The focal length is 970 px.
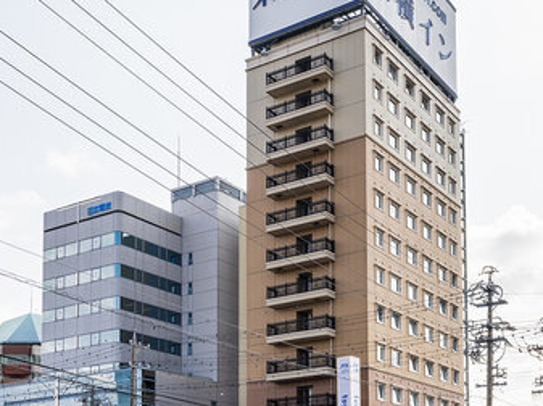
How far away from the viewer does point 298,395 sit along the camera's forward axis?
73.5m

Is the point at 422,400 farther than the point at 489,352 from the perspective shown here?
Yes

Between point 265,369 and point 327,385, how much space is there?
7.12 m

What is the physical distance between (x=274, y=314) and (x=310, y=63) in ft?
67.1

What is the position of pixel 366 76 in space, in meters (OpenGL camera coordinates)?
(7.42, 9.88, -75.78)

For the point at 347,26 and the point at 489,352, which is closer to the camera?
the point at 489,352

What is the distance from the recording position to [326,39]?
7853 centimetres

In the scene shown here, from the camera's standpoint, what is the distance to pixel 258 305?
7797 cm

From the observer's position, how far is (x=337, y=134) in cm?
7610

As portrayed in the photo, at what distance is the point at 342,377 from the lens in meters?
66.1

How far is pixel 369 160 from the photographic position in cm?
7424

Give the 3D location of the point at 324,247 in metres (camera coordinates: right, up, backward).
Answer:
(4.03, -3.35, -73.64)

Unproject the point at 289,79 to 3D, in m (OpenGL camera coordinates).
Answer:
(1.45, 9.90, -78.50)

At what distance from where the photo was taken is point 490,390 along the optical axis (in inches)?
1865

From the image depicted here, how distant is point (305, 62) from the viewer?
79781 millimetres

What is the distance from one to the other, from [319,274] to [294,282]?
2.54 meters

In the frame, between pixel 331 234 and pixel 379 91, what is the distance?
496 inches

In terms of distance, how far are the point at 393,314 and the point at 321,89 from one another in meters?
18.8

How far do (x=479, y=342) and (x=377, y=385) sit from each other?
21.9 meters

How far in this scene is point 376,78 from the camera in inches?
3047
